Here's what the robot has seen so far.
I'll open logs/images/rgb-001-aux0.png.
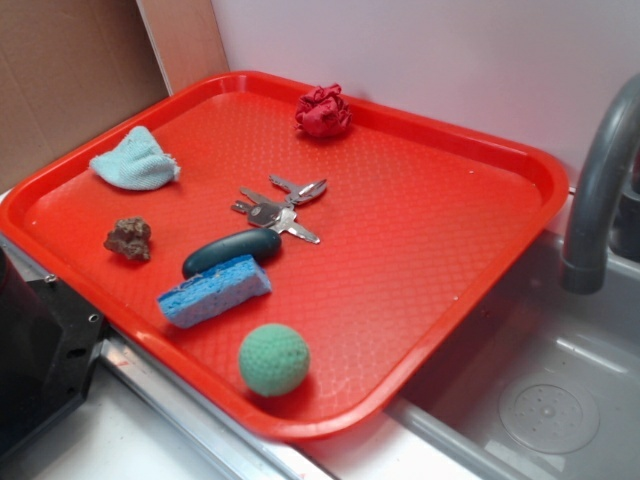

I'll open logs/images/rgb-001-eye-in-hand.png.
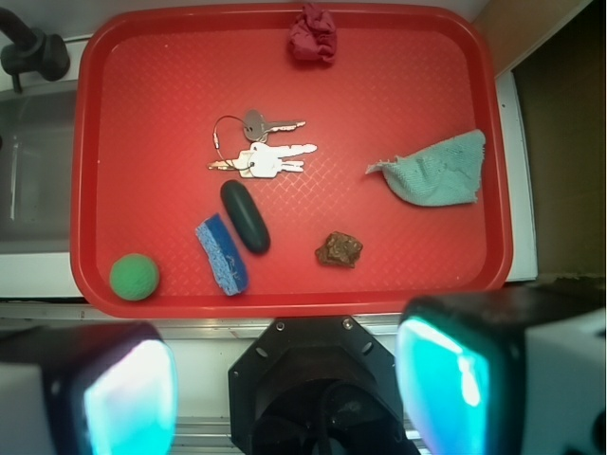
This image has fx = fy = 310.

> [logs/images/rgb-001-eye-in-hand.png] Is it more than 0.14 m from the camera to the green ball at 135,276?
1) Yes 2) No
1) Yes
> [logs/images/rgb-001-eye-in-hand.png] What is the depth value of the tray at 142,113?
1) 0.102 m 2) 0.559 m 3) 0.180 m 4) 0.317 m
4) 0.317 m
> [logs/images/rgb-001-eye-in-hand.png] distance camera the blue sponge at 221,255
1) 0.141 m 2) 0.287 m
2) 0.287 m
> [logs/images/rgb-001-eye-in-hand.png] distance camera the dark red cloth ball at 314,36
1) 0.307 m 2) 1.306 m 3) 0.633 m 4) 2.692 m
1) 0.307 m
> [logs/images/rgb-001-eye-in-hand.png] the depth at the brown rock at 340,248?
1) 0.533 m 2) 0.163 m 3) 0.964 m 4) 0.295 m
4) 0.295 m
